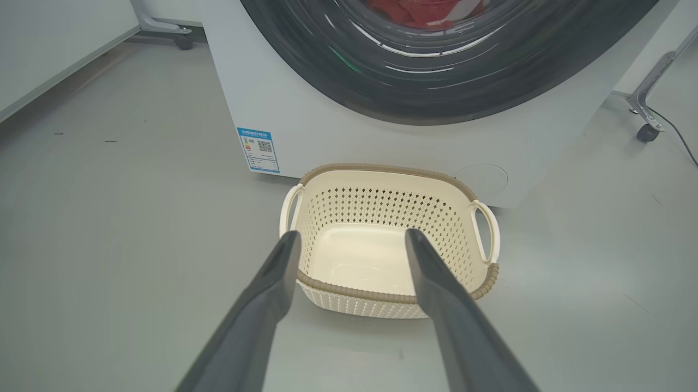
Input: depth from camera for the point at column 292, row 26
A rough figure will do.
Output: The depth is 12 inches.
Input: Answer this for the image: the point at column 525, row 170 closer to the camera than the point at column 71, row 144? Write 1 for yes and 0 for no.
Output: 1
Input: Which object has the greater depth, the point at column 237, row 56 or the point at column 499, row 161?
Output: The farther one is the point at column 499, row 161.
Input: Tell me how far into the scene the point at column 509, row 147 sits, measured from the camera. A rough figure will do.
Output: It's 17 inches away.
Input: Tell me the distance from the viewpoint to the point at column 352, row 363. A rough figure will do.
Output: About 15 inches.
